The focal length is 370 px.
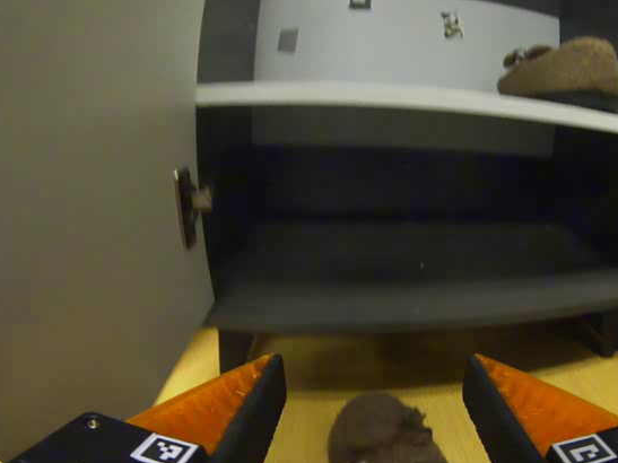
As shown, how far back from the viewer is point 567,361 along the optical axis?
336 mm

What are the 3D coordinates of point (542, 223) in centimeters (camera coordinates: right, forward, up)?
(35.4, 46.7, 1.1)

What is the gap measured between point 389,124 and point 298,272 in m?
0.264

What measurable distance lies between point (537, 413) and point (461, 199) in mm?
469

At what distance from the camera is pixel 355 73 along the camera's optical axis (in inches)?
18.63

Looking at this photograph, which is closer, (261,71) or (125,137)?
(125,137)

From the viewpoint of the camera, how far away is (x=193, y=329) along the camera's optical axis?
0.271 meters

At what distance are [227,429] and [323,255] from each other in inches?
12.01

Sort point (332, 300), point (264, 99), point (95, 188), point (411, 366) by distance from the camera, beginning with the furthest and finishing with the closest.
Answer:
point (411, 366) > point (332, 300) > point (264, 99) > point (95, 188)

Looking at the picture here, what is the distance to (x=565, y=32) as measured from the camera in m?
0.381

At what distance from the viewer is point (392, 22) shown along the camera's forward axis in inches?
17.02

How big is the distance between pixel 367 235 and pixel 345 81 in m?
0.255

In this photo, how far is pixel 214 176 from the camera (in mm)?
322

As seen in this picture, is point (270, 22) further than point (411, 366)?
Yes

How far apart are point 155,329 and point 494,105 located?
0.297 metres

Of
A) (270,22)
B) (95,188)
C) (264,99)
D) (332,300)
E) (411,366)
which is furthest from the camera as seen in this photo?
(270,22)

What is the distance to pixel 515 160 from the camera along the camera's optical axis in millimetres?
478

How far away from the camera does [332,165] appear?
1.638ft

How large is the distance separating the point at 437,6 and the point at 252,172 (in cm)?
39.3

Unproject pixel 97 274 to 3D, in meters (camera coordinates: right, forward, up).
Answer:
(-0.107, 0.158, -0.025)

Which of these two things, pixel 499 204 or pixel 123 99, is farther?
pixel 499 204

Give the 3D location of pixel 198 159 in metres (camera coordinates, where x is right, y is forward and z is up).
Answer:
(-0.090, 0.275, 0.063)

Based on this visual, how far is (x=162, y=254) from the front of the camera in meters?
0.224
